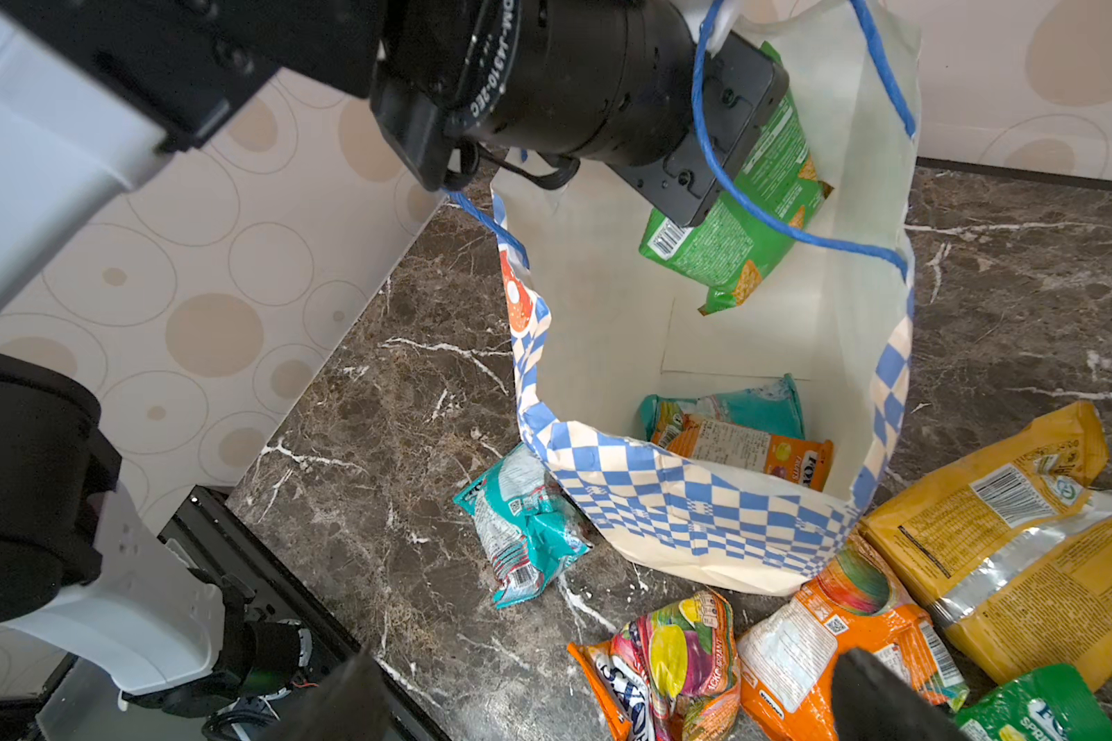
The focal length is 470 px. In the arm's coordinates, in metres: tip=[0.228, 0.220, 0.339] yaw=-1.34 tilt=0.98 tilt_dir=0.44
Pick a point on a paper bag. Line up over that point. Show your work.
Paper bag: pixel (701, 504)
Where the gripper would land: (725, 678)
Gap right in the picture ≈ 0.011 m (measured in the arm's xy plane; from this camera angle, the point appears left of the landing spot)
Gap up in the picture ≈ 0.064 m
Picture right, in the arm's axes = (cos(yaw), sin(yaw)) = (cos(-1.34), sin(-1.34)) = (0.229, -0.973)
Picture up, in the arm's axes = (-sin(yaw), cos(yaw)) = (0.973, 0.229)
Move = gap right * picture right + gap up * picture up = 0.011 * (0.229, -0.973) + 0.064 * (0.973, 0.229) = (0.065, 0.004) m
Goal = tip + move = (0.228, 0.220) + (0.065, 0.004) = (0.293, 0.224) m
Length of the move = sqrt(0.065^2 + 0.004^2) = 0.065 m
Lined up already (within 0.02 m)? 0.065 >= 0.02, so no
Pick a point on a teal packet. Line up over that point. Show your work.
Teal packet: pixel (735, 403)
Where the gripper would land: (725, 678)
Gap right in the picture ≈ 0.030 m
Gap up in the picture ≈ 0.217 m
Picture right, in the arm's axes = (cos(yaw), sin(yaw)) = (cos(-1.34), sin(-1.34)) = (0.229, -0.973)
Picture up, in the arm's axes = (-sin(yaw), cos(yaw)) = (0.973, 0.229)
Move = gap right * picture right + gap up * picture up = 0.030 * (0.229, -0.973) + 0.217 * (0.973, 0.229) = (0.218, 0.021) m
Goal = tip + move = (0.228, 0.220) + (0.218, 0.021) = (0.446, 0.241) m
Length of the move = sqrt(0.218^2 + 0.021^2) = 0.219 m
Lined up already (within 0.02 m)? 0.219 >= 0.02, so no
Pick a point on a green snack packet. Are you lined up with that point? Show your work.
Green snack packet: pixel (737, 232)
Where the gripper would land: (725, 678)
Gap right in the picture ≈ 0.044 m
Gap up in the picture ≈ 0.214 m
Picture right, in the arm's axes = (cos(yaw), sin(yaw)) = (cos(-1.34), sin(-1.34)) = (0.229, -0.973)
Picture up, in the arm's axes = (-sin(yaw), cos(yaw)) = (0.973, 0.229)
Move = gap right * picture right + gap up * picture up = 0.044 * (0.229, -0.973) + 0.214 * (0.973, 0.229) = (0.218, 0.006) m
Goal = tip + move = (0.228, 0.220) + (0.218, 0.006) = (0.446, 0.226) m
Length of the move = sqrt(0.218^2 + 0.006^2) = 0.218 m
Lined up (within 0.02 m)? 0.218 >= 0.02, so no
